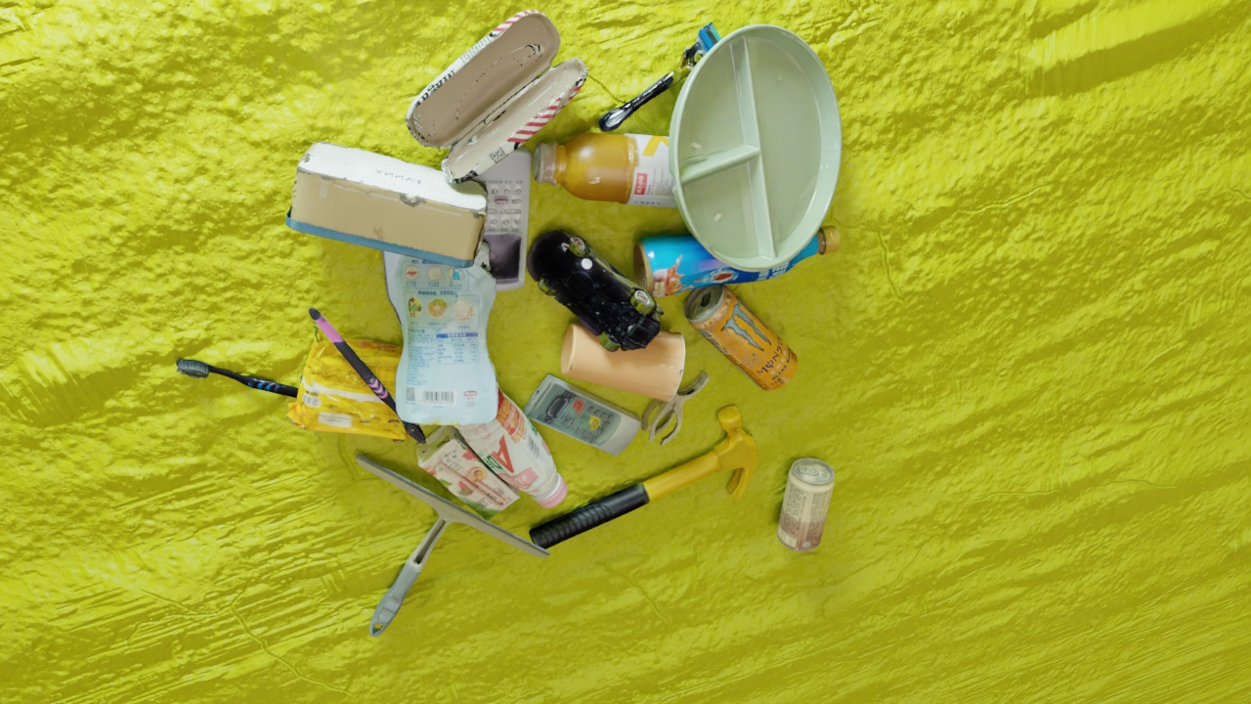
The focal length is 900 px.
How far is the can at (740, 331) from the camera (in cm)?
100.8
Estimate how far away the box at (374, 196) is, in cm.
81.3
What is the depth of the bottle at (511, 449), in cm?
100.5
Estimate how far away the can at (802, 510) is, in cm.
116.7
